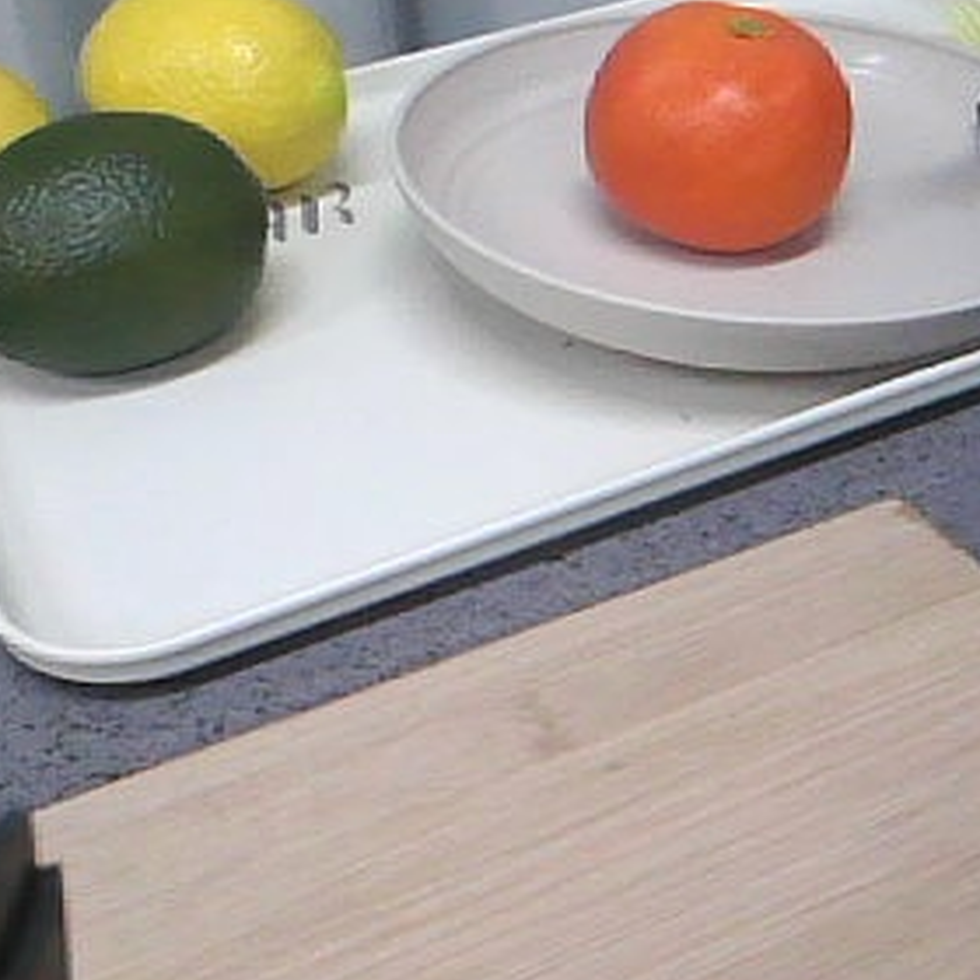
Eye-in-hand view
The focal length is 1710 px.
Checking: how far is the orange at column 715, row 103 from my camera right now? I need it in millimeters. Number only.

435

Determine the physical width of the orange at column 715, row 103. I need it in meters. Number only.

0.070

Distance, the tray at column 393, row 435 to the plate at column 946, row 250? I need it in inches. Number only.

6.5

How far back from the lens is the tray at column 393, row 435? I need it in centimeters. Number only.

42.5

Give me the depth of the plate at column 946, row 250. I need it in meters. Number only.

0.476

